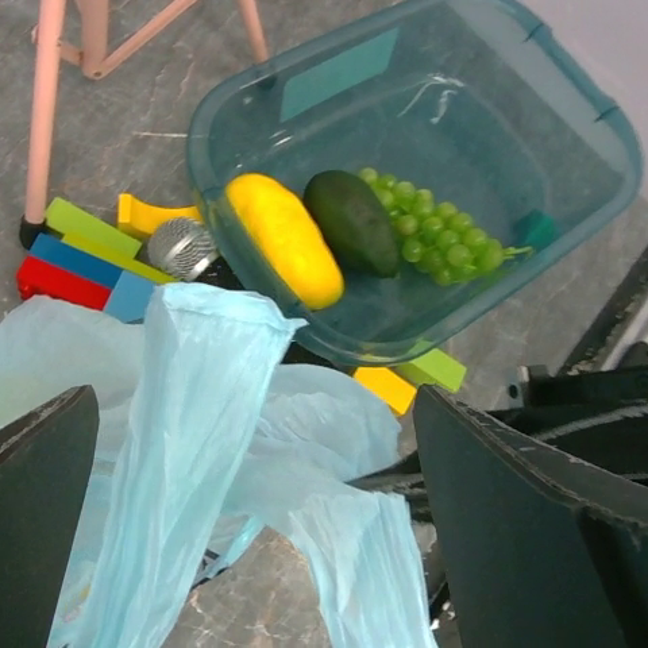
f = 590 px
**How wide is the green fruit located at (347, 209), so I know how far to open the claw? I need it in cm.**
5.4 cm

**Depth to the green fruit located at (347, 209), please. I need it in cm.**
45.3 cm

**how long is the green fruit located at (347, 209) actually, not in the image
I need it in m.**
0.096 m

